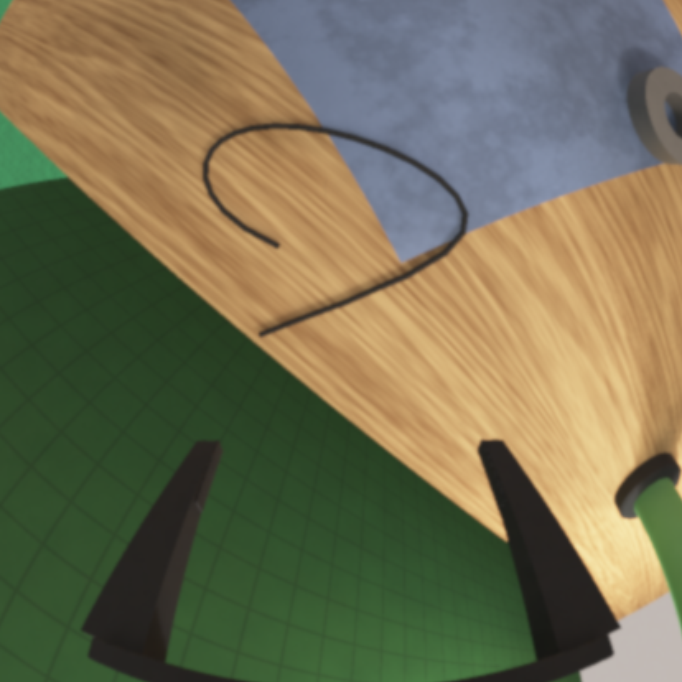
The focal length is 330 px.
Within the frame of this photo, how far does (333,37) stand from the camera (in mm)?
129

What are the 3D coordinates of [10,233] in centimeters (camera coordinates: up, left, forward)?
(15.5, 41.6, 26.2)

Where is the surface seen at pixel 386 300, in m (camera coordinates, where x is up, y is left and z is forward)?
(0.024, -0.026, 0.192)

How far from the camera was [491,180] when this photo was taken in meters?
0.15

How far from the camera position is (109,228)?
420 mm

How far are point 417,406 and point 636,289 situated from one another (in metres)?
0.18

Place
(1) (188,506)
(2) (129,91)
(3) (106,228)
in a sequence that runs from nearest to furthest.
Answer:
(1) (188,506) → (2) (129,91) → (3) (106,228)

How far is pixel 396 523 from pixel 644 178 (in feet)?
1.68

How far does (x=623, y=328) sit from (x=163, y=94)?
336 mm

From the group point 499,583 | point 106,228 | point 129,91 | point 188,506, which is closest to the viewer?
point 188,506

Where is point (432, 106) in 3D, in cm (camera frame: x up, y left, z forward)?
(12.5, -4.6, 14.2)

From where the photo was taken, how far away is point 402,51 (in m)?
0.13

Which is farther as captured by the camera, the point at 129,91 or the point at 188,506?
the point at 129,91

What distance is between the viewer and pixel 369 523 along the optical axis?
1.347 ft

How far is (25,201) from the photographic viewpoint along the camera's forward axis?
304mm

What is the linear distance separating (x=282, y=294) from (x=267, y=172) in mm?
72

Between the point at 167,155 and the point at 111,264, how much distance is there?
302 millimetres

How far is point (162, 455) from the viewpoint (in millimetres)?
272

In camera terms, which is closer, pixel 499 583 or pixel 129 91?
pixel 129 91

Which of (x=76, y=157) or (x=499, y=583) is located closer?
(x=76, y=157)

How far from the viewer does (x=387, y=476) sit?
0.52 m

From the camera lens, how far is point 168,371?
348 mm

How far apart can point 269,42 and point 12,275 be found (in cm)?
35.2
